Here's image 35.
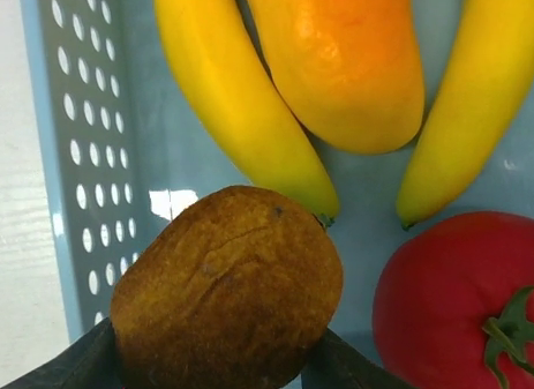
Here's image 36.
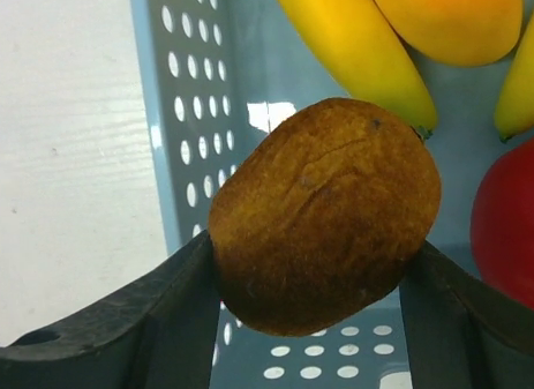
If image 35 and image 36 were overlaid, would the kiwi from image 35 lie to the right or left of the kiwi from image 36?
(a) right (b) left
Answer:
(b)
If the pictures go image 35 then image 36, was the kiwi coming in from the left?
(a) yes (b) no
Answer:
(a)
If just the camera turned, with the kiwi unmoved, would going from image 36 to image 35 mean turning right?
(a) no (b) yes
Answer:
(b)
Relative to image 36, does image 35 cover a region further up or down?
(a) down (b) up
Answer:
(b)
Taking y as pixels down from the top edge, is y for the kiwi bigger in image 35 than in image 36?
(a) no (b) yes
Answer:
(b)
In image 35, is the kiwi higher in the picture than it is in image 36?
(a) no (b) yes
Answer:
(a)
